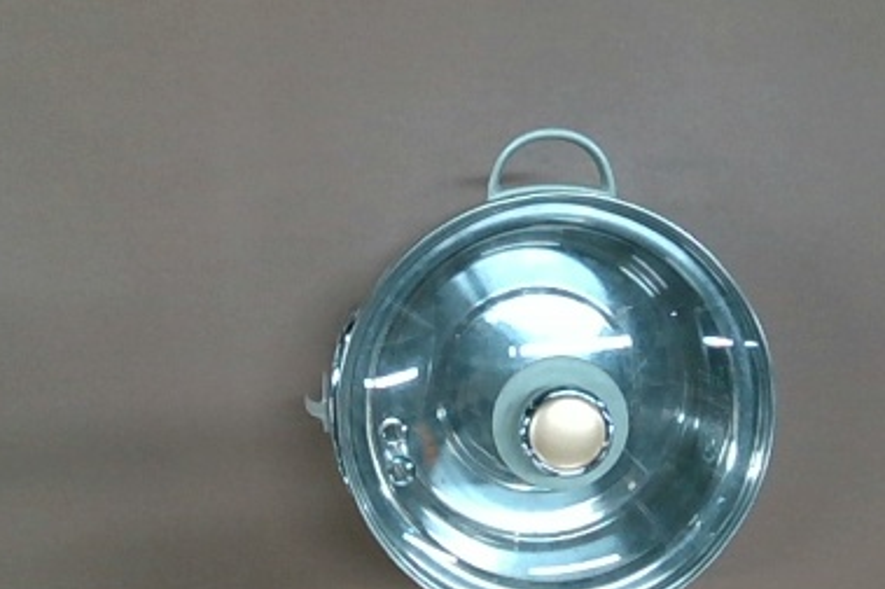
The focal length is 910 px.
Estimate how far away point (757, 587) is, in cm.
63.6
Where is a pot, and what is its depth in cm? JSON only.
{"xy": [545, 410], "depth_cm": 45.0}
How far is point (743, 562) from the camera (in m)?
0.63
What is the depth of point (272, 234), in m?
0.61
